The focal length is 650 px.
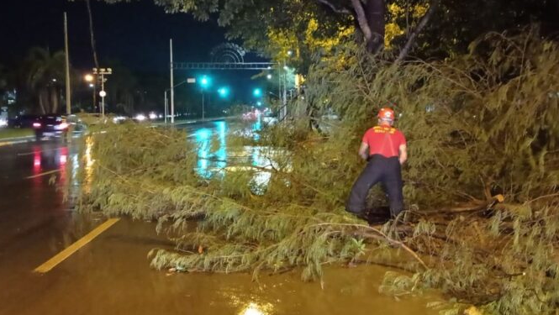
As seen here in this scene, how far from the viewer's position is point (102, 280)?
696cm

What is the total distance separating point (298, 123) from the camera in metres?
9.06

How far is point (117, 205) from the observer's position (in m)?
10.0

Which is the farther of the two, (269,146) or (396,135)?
(269,146)

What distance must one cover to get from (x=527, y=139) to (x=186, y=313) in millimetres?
3755

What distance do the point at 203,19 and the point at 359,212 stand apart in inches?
349

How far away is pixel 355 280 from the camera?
22.7 feet

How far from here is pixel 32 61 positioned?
58.9m

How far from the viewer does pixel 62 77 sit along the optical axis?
58.4 meters

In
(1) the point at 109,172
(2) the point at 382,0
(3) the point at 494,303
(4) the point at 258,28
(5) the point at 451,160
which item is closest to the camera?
(3) the point at 494,303

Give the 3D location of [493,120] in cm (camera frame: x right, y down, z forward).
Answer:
(240, -41, 724)

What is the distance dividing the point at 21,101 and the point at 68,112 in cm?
2418

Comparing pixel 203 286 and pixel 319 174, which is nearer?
pixel 203 286

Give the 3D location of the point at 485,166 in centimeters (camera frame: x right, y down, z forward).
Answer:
(241, 11, 760)

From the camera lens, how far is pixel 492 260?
6.32 metres

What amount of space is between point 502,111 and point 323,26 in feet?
33.4

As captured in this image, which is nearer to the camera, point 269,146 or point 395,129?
point 395,129

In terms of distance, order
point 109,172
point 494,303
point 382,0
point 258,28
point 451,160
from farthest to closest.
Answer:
point 258,28 → point 382,0 → point 109,172 → point 451,160 → point 494,303

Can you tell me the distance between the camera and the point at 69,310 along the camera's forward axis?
597cm

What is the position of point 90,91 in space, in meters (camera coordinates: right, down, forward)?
(-19.67, -6.84, 68.15)

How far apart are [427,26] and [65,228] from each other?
29.5ft

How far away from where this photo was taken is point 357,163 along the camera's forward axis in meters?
8.48

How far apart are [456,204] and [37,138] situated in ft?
112
